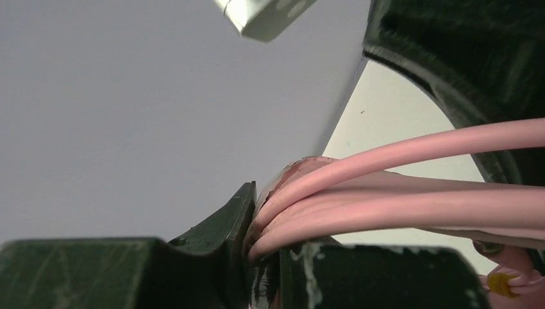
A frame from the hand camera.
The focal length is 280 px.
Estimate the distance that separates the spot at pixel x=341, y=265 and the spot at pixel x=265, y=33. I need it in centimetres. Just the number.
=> 10.4
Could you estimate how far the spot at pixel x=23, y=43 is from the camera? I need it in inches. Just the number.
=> 18.2
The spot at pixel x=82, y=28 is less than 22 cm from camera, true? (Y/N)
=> N
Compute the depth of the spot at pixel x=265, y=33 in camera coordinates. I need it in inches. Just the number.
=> 4.5
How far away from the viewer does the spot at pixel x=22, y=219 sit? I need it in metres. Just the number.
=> 0.590
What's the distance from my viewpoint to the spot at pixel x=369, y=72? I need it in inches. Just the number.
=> 27.6
